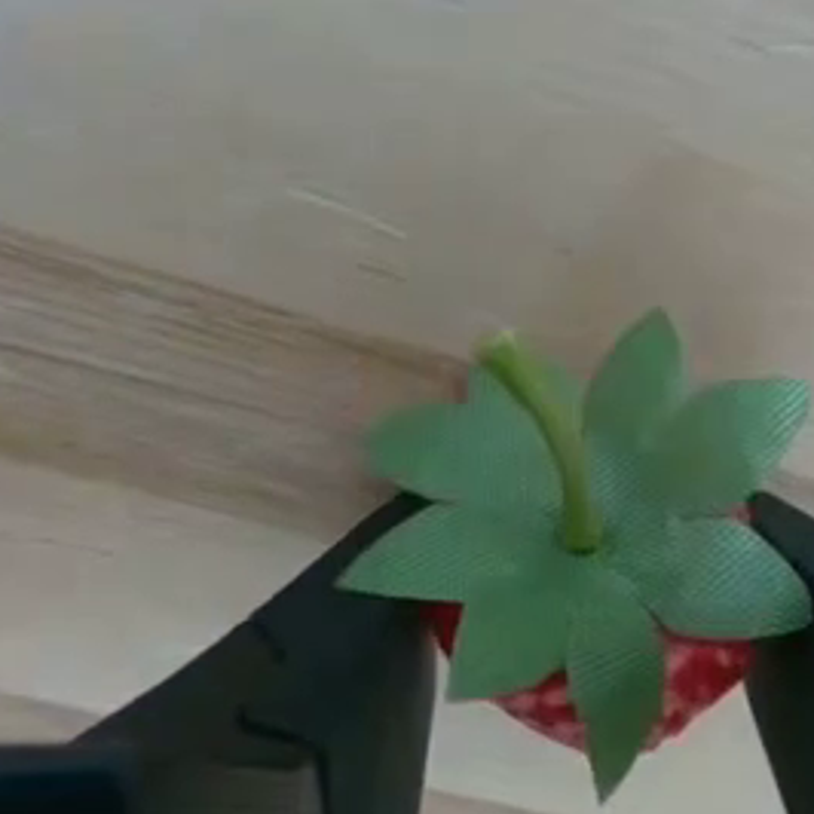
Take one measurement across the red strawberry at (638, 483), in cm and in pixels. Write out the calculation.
True span ≈ 4.0 cm
Endpoints: (445, 651), (762, 377)
Apparent span = √((762 - 445)² + (651 - 377)²) = 419 px
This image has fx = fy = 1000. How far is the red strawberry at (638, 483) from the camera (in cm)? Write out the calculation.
Distance = focal length · true span / apparent span = 1000 · 4.0 / 419 = 9.5 cm
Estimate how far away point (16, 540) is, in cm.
10.5
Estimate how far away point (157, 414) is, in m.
0.100
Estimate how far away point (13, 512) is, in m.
0.104
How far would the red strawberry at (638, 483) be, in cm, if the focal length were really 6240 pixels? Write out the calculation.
Distance = focal length · true span / apparent span = 6240 · 4.0 / 419 = 59.6 cm
